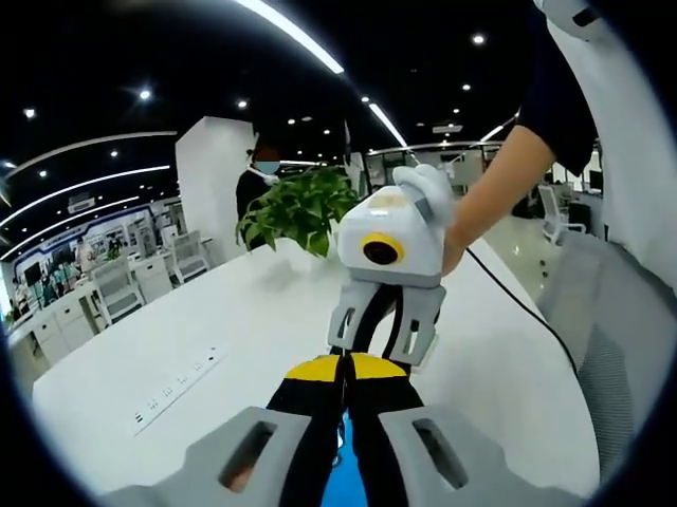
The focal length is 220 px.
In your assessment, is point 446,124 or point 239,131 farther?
point 446,124

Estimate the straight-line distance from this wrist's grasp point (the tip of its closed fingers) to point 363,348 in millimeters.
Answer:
49

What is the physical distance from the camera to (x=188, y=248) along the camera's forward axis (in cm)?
224.6

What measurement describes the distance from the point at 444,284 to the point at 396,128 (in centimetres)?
536.1

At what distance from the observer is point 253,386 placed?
0.27 meters

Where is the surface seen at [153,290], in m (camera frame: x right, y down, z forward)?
(-1.990, 0.379, 1.703)

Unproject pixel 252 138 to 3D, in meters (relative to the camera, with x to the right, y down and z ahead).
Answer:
(-1.548, -1.984, 3.221)

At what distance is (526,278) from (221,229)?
375.5cm

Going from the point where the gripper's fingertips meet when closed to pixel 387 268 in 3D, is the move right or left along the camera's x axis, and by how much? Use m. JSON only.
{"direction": "right", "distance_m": 0.028}

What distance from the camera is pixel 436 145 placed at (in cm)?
490.9

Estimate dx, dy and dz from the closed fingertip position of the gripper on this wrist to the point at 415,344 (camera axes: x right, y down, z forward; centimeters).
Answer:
(4.6, 0.3, 2.3)

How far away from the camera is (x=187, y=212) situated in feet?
9.37

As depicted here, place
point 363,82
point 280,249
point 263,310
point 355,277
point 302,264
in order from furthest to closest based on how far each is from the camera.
1. point 363,82
2. point 280,249
3. point 302,264
4. point 263,310
5. point 355,277

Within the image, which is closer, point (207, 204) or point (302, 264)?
point (302, 264)

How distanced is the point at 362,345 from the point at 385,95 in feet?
14.65

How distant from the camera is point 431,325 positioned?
0.14 m

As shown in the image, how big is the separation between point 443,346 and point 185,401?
411 mm

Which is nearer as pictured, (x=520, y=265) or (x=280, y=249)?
(x=280, y=249)

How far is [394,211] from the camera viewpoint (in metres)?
0.13

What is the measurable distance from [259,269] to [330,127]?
14.884 feet

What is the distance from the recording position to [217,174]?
2.61 metres

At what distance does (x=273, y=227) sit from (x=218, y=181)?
271.5 centimetres

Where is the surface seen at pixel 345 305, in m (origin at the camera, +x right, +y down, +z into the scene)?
(0.002, 0.041, 0.179)

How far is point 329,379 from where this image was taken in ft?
0.27

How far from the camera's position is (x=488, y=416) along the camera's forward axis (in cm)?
15.8

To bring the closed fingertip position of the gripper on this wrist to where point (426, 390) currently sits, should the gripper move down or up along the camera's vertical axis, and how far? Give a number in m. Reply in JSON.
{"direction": "down", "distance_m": 0.110}

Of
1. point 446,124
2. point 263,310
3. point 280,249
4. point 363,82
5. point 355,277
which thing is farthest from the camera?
point 446,124
